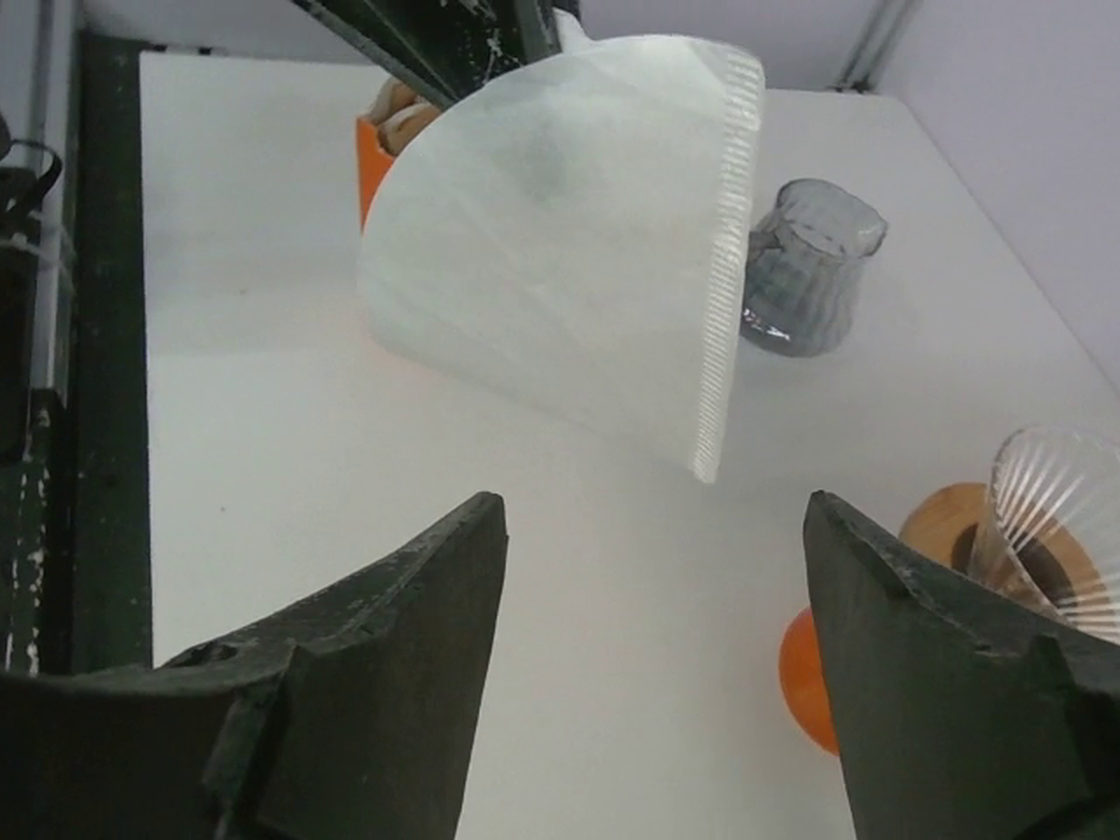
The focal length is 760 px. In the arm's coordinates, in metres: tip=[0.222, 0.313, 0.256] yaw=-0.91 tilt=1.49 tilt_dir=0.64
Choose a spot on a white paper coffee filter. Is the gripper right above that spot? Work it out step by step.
White paper coffee filter: at (552, 254)
Where the gripper would land: (513, 746)
Error right in the picture: about -0.027 m (as if seen from straight overhead; perspective puts the point's pixel right of the landing spot)
Error up in the picture: about 0.055 m
Picture right, in the arm's axes = (cos(yaw), sin(yaw)) = (cos(-0.91), sin(-0.91)) = (0.614, -0.790)
Picture up, in the arm's axes = (-sin(yaw), cos(yaw)) = (0.790, 0.614)
Move = error right * picture right + error up * picture up = -0.027 * (0.614, -0.790) + 0.055 * (0.790, 0.614) = (0.027, 0.055) m
New position = tip + move = (0.222, 0.313) + (0.027, 0.055) = (0.249, 0.368) m
Length of the move = sqrt(0.027^2 + 0.055^2) = 0.061 m
Lined up (within 0.02 m)? 0.061 >= 0.02, so no
